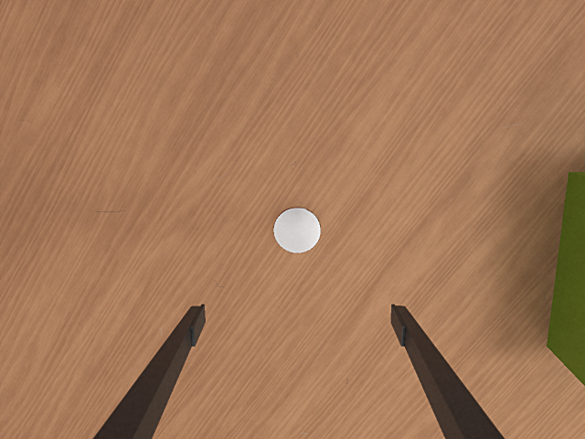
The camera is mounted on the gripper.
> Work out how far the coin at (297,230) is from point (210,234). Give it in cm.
4.3 cm.
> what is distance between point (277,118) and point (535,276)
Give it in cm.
14.4 cm.
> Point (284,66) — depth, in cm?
19.3 cm.
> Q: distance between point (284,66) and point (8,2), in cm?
12.5 cm.
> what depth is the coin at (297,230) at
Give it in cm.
20.9 cm.
